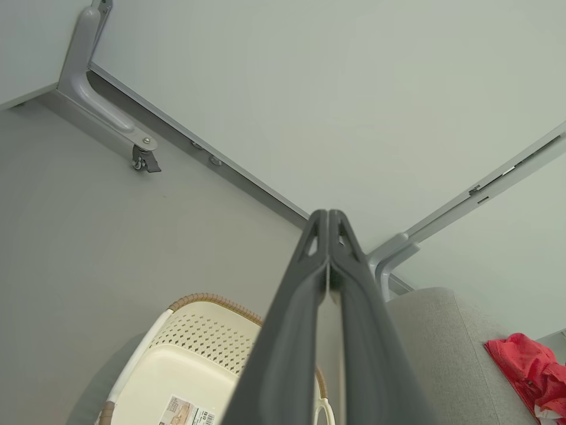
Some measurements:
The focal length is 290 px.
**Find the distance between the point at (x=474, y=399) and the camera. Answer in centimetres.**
45.1 cm

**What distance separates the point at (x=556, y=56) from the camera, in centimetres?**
53.1 cm

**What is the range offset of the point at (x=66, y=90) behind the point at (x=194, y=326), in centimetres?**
10.2 cm

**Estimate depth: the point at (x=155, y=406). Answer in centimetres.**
45.8 cm

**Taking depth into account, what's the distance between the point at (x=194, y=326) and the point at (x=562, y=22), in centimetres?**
91.3 cm

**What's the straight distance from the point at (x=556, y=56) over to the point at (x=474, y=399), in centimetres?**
71.4 cm

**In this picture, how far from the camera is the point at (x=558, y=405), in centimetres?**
39.8 cm

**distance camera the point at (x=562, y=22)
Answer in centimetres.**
49.0 cm

